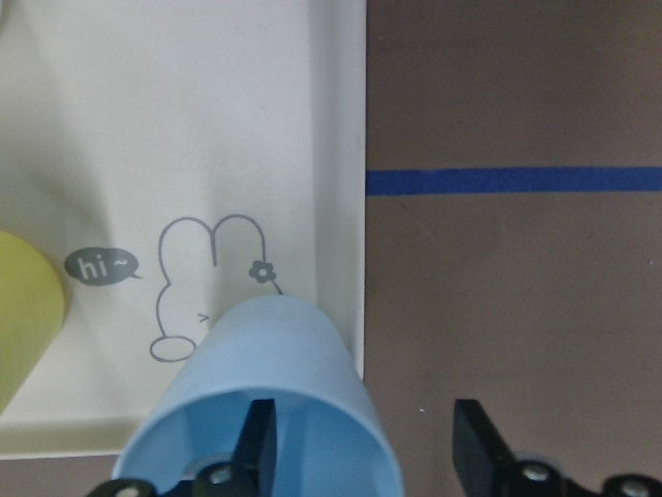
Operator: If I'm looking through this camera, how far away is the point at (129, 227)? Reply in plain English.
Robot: The point at (129, 227) sits about 18.7 centimeters away.
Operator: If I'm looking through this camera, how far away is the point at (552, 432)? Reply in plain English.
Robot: The point at (552, 432) sits about 23.2 centimeters away.
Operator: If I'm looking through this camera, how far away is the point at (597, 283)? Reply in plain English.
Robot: The point at (597, 283) sits about 20.9 centimeters away.
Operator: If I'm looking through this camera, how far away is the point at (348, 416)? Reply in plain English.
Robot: The point at (348, 416) sits about 17.7 centimeters away.
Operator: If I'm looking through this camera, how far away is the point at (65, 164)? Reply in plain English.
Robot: The point at (65, 164) sits about 17.9 centimeters away.
